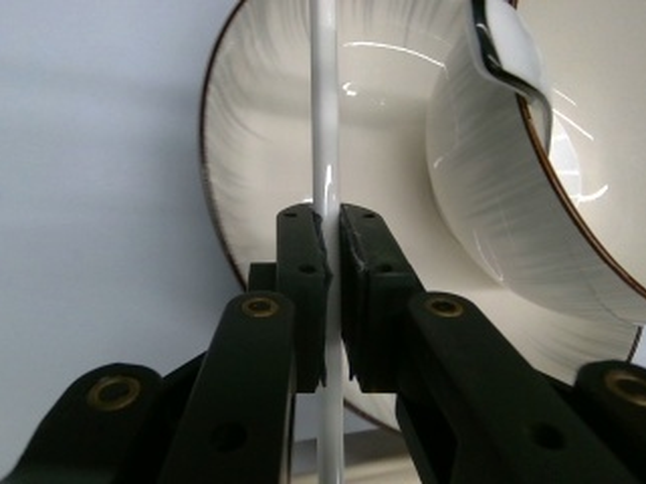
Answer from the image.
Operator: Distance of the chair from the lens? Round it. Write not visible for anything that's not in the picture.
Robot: not visible
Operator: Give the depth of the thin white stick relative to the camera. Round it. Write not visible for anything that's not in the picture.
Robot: Somewhere near 0.12 m.
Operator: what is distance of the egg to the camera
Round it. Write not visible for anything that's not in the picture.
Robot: not visible
